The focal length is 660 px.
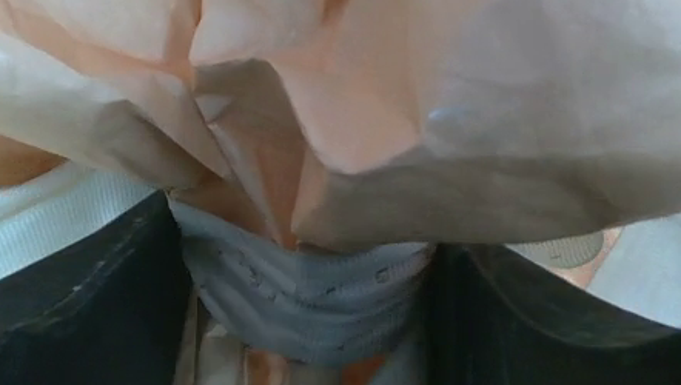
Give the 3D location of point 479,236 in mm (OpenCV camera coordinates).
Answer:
(20, 6, 95)

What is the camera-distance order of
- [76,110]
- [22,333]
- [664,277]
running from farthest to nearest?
[664,277] > [76,110] > [22,333]

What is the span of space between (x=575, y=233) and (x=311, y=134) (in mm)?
39

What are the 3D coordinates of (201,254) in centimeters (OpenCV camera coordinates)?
(-2.4, 1.0, 11.3)

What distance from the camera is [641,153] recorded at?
0.259 feet

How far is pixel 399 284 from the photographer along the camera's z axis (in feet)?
0.347

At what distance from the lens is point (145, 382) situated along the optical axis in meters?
0.115

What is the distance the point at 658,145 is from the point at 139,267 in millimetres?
79

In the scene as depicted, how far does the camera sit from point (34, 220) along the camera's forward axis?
0.144 metres

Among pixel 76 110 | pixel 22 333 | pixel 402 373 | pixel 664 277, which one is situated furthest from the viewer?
pixel 664 277

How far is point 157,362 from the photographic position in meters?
0.121

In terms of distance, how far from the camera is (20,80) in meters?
0.090

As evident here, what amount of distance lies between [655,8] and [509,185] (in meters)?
0.027

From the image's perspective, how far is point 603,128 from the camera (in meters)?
0.077

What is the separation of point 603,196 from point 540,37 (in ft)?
0.077

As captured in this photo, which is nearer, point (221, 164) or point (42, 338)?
point (42, 338)

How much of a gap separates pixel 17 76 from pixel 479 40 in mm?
63

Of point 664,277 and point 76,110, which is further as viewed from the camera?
point 664,277

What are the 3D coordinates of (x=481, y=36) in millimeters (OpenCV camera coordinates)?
(16, -18, 74)

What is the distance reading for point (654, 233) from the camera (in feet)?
0.649

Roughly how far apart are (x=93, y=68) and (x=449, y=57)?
50mm

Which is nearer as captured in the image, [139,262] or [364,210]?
[364,210]

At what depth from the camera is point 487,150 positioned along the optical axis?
78mm
